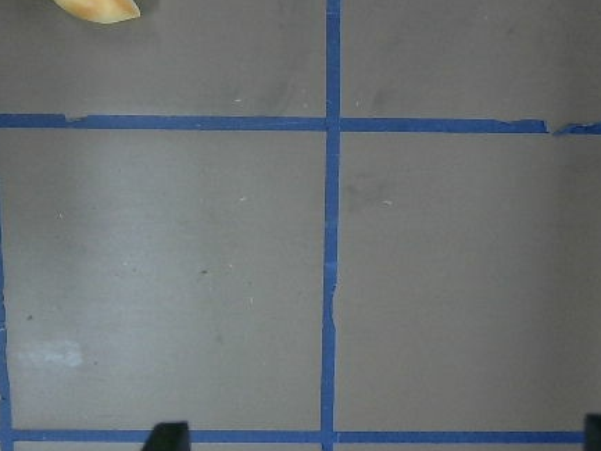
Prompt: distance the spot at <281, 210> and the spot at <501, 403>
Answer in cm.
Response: 22.5 cm

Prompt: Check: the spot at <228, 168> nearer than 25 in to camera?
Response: yes

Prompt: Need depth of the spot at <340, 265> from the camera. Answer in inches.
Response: 18.7 in

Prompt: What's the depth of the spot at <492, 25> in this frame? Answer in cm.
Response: 44.0 cm

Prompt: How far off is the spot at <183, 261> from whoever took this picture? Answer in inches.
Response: 18.9 in

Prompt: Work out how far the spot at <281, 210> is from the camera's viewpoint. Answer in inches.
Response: 18.5 in

